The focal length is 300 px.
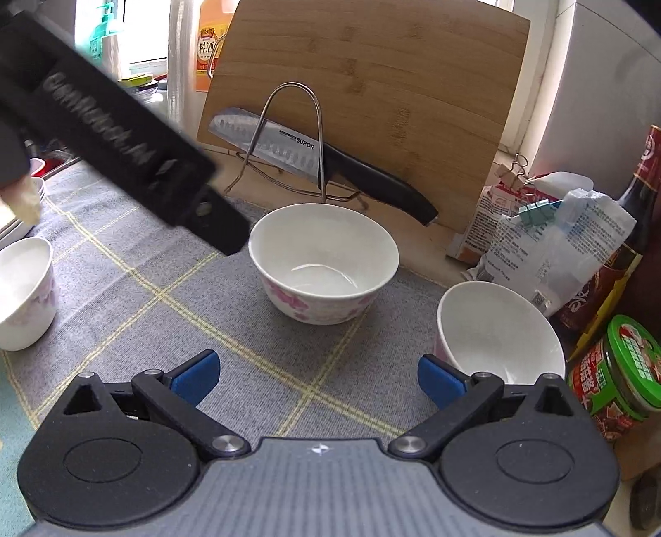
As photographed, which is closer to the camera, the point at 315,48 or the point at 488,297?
the point at 488,297

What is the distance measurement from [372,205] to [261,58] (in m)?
0.24

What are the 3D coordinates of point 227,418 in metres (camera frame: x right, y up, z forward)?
(-0.058, -0.085, 0.173)

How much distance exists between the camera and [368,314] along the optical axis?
0.826ft

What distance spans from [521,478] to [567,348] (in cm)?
31.1

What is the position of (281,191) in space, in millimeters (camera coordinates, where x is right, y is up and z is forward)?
(-49, 117, 383)

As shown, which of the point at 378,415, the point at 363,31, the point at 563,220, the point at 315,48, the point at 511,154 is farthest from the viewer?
the point at 511,154

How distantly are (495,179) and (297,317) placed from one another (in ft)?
0.86

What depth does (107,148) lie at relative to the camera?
0.05m

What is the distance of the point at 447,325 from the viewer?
211 millimetres

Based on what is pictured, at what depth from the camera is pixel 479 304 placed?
0.22 metres

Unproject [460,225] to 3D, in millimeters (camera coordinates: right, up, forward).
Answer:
(137, 55, 273)

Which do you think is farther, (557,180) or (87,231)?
(87,231)

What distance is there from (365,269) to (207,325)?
0.447 ft

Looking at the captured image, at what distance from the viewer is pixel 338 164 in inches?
11.28

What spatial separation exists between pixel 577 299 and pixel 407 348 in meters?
0.19

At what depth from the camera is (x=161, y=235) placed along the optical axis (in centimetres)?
29.5

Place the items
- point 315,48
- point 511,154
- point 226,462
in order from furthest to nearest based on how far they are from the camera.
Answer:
point 511,154
point 315,48
point 226,462

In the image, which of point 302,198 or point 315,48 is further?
point 302,198

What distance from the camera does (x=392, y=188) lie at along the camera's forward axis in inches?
10.55

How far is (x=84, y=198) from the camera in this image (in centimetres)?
33.7

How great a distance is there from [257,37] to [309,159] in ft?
0.61

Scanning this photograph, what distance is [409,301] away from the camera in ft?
0.88
